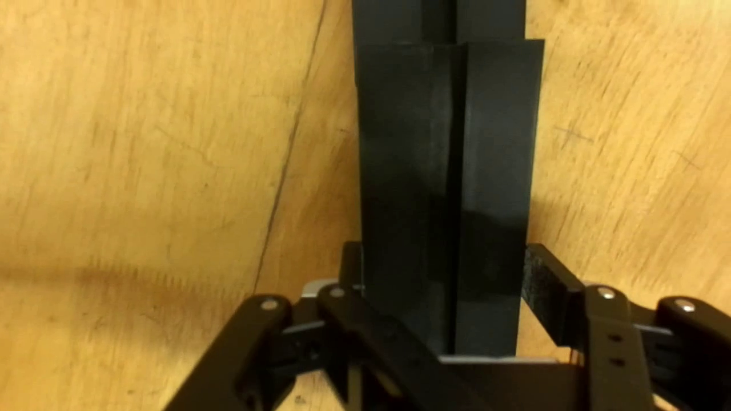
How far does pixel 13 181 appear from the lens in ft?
0.570

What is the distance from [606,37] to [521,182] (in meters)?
0.075

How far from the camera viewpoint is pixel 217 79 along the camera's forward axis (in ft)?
0.553

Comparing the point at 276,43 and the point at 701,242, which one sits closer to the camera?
the point at 276,43

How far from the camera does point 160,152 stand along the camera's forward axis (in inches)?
6.83

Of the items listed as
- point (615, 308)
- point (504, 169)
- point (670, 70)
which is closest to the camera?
point (615, 308)

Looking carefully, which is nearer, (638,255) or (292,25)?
(292,25)

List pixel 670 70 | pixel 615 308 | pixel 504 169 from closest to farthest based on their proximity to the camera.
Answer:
pixel 615 308 → pixel 504 169 → pixel 670 70

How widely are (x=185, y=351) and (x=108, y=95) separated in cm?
11.5

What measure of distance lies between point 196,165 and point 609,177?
17.6cm

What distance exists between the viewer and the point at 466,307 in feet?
0.545

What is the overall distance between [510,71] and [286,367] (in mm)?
118

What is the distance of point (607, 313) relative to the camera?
111mm

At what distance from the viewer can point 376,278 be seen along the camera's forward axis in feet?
0.531

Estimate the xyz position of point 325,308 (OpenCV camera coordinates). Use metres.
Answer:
(-0.011, 0.028, 0.115)

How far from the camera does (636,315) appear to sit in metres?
0.119

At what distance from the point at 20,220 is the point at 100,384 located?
8.1 centimetres

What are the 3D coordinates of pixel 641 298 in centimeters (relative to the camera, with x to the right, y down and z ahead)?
(12.5, 4.2, 19.2)

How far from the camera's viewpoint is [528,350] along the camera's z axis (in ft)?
0.641

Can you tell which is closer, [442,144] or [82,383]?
[442,144]

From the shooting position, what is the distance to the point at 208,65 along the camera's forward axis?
0.168 metres

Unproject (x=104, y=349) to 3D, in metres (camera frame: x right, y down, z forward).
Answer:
(-0.119, 0.064, 0.190)
